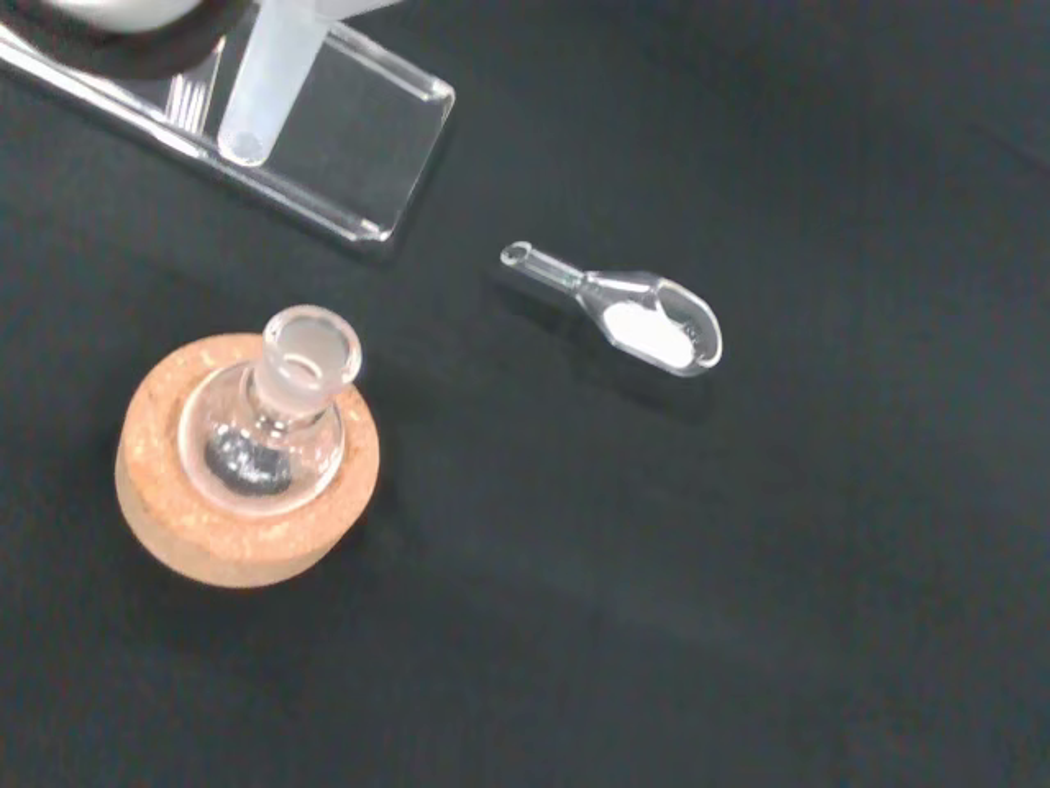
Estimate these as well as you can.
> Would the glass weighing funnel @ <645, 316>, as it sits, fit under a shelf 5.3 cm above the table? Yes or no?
yes
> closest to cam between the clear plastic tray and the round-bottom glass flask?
the round-bottom glass flask
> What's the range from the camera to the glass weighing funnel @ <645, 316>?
43.8 cm
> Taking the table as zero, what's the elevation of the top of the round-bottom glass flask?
8.8 cm
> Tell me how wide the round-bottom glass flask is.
4.6 cm
